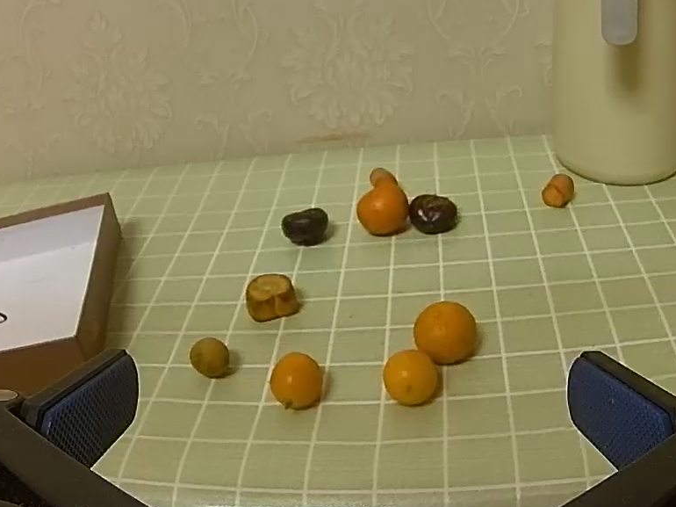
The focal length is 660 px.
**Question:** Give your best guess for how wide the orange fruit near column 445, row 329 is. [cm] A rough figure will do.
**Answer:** 4 centimetres

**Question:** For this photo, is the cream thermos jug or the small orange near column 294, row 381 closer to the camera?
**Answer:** the small orange

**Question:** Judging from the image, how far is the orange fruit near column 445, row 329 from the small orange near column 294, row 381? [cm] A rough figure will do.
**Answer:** 9 centimetres

